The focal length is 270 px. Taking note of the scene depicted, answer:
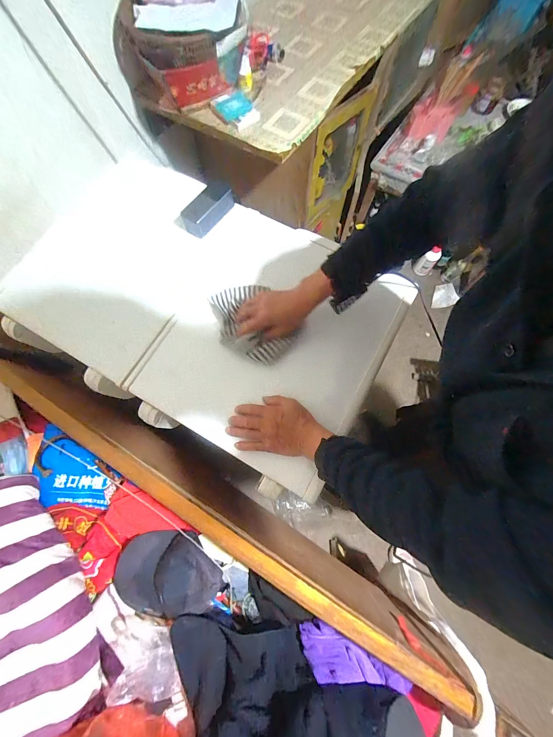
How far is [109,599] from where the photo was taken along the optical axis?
0.634 metres

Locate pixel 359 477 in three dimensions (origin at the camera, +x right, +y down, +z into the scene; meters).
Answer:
(0.109, 0.143, 0.355)

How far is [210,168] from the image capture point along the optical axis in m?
0.892

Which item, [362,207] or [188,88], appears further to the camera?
[362,207]

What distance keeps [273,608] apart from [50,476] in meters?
0.655

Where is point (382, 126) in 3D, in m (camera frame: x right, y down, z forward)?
(0.521, -1.187, 1.331)

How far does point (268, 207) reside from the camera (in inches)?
42.82

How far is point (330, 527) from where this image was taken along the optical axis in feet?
4.007

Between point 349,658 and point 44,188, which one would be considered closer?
point 349,658

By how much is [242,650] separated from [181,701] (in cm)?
16.8

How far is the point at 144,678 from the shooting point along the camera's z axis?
0.510 meters

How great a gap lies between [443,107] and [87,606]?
2.132 meters

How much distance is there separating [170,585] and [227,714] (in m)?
0.239

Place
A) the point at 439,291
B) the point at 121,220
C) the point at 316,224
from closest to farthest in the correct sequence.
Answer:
the point at 121,220 < the point at 316,224 < the point at 439,291

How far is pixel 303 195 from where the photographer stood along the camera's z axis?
1.081 m

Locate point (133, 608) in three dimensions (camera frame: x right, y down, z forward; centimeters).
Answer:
(-33.3, 55.7, 63.1)

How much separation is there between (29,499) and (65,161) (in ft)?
2.708

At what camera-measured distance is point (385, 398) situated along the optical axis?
4.529 ft

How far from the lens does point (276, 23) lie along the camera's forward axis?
2.926ft

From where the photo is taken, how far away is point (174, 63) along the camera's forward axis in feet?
2.086

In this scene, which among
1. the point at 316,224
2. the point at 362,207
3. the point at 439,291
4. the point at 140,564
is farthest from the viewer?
the point at 439,291

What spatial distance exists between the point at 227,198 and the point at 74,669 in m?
1.028

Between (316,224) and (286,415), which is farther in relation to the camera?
(316,224)
